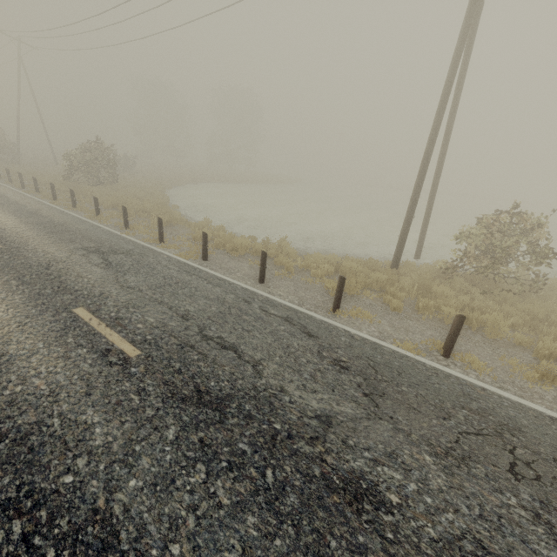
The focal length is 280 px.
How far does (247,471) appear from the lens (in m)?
3.18

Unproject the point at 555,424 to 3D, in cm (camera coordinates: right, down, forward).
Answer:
(439, 231, 441)

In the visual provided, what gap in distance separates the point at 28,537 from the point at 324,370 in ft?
13.0

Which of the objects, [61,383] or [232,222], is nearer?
[61,383]

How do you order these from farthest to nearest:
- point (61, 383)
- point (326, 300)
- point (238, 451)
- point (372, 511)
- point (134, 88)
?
point (134, 88) → point (326, 300) → point (61, 383) → point (238, 451) → point (372, 511)

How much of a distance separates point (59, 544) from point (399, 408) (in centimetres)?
423

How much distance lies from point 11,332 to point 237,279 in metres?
5.09

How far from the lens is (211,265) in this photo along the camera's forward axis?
948cm

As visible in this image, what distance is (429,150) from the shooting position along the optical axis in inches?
358

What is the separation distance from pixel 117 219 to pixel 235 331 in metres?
11.6

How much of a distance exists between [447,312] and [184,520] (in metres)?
7.18

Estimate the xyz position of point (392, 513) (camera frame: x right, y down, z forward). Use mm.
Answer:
(1198, 2474, 2938)

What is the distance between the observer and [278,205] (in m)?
25.8

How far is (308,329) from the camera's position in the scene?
6.14 metres

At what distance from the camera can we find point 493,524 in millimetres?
2943

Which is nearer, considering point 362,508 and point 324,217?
point 362,508

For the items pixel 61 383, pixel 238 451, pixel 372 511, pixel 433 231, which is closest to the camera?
pixel 372 511

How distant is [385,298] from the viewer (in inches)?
323

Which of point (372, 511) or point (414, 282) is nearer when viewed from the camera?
point (372, 511)

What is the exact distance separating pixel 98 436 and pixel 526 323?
1033cm

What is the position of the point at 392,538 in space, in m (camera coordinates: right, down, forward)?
(1.12, 2.55, 2.73)
